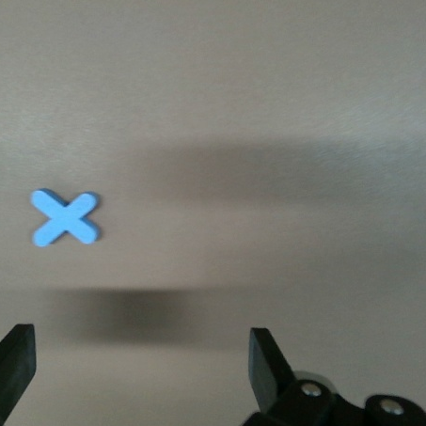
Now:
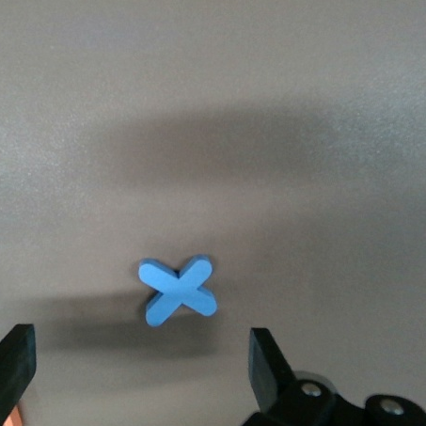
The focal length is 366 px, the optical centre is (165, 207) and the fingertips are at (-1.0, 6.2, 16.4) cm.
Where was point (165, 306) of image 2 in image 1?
[51, 231]
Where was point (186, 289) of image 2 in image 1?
[69, 217]
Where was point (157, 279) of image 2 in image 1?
[46, 205]
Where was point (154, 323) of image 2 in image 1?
[40, 244]
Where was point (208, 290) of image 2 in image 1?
[93, 224]
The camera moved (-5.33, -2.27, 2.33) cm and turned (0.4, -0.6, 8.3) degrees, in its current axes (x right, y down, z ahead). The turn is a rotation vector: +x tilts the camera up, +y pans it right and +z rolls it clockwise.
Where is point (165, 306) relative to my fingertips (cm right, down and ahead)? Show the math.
Same point in image 1: (51, 231)
Lens distortion: small
Without the rotation = (51, 231) rotated by (-0.4, 0.6, -8.3) degrees = (60, 249)
Shift in x = 60 − 165 = -105 px
Pixels from centre = 60 − 165 = -105 px
Depth = (focal length × move right − pixels from centre × move ahead) / shift = (366 × (-5.33) − (-105) × 2.33) / (-105) = (-1950.78 − (-244.65)) / (-105) = -1706.13 / (-105) = 16.2 cm
Right of the camera = (x − centre x) × depth / focal length = (165 − 165) × 16.2 / 366 = 0.0 cm
Down from the camera = (y − centre y) × depth / focal length = (306 − 207) × 16.2 / 366 = 4.4 cm
From the fingertips = (right, down, depth) − fingertips = (0.0, 4.4, 16.2) − (-1.0, 6.2, 16.4) = (1.0, -1.8, -0.2) cm
Would closing now pinch that exact spot? maybe
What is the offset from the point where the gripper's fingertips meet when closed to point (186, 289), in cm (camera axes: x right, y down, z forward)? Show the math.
Same point in image 1: (69, 217)
Lens distortion: small
Without the rotation = (69, 217) rotated by (-0.4, 0.6, -8.3) degrees = (76, 233)
Shift in x = 76 − 186 = -110 px
Pixels from centre = 76 − 165 = -89 px
Depth = (focal length × move right − pixels from centre × move ahead) / shift = (366 × (-5.33) − (-89) × 2.33) / (-110) = (-1950.78 − (-207.37)) / (-110) = -1743.41 / (-110) = 15.8 cm
Right of the camera = (x − centre x) × depth / focal length = (186 − 165) × 15.8 / 366 = 0.9 cm
Down from the camera = (y − centre y) × depth / focal length = (289 − 207) × 15.8 / 366 = 3.5 cm
From the fingertips = (right, down, depth) − fingertips = (0.9, 3.5, 15.8) − (-1.0, 6.2, 16.4) = (1.9, -2.7, -0.6) cm
Would closing now pinch that exact spot? no
